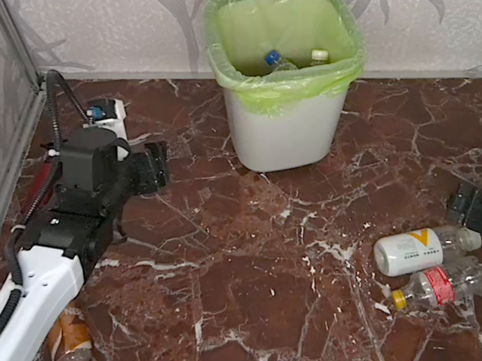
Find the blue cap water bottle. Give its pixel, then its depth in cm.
(275, 57), 106.0 cm
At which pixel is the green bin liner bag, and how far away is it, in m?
(278, 46), 1.081 m
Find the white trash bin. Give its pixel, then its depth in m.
(299, 136), 1.058 m
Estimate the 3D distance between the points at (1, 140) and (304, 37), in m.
0.710
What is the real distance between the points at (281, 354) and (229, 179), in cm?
35.5
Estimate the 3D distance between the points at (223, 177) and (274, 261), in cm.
20.9
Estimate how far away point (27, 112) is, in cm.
123.6
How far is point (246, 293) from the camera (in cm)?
90.2
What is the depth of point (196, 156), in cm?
109.9
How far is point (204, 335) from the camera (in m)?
0.858
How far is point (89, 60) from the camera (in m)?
1.251
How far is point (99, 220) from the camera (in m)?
0.595
